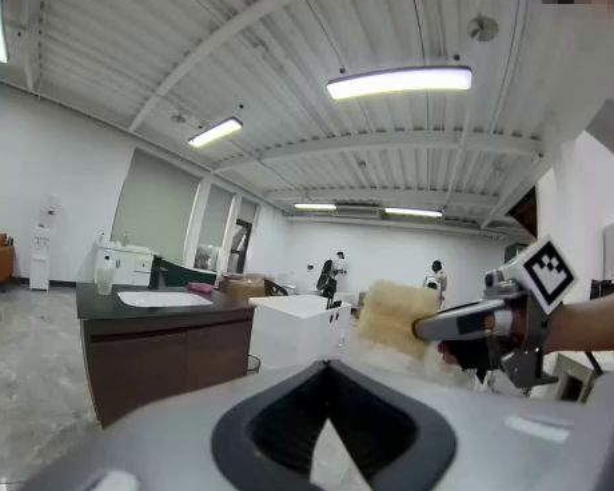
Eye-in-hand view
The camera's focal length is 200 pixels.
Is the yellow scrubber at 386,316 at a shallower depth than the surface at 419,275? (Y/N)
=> Y
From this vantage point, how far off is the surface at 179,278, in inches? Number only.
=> 135.7
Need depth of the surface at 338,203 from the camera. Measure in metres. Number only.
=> 5.279
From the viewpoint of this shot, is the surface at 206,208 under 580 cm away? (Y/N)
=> Y
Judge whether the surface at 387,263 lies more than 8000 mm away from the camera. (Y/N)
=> N
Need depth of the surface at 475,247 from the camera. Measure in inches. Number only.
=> 155.2
